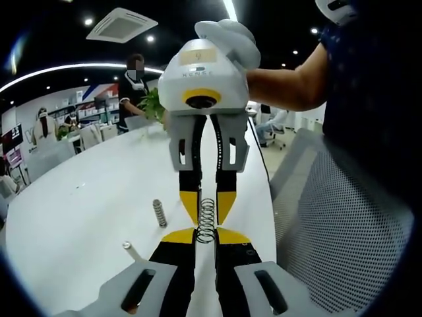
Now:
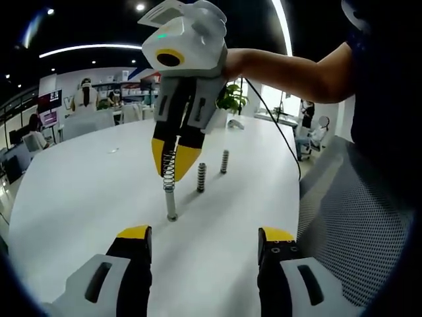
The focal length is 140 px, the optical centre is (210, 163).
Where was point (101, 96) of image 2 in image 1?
[58, 122]
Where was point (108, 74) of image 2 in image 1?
[63, 97]
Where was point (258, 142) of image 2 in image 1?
hidden
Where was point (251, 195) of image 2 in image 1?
hidden
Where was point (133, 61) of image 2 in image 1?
[86, 80]
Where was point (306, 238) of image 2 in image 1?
[288, 243]
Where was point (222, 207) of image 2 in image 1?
hidden
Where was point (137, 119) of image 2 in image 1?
[97, 141]
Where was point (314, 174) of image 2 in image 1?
[284, 171]
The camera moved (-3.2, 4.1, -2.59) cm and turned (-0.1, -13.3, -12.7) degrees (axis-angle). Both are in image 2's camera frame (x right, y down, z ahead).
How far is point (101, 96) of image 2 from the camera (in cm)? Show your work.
Match in image 1: (58, 122)
Lens distortion: too large to triangulate
Estimated depth ~ 287.7 cm
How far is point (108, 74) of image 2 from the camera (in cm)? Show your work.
Match in image 1: (63, 97)
Lens distortion: too large to triangulate
Estimated depth ~ 277.9 cm
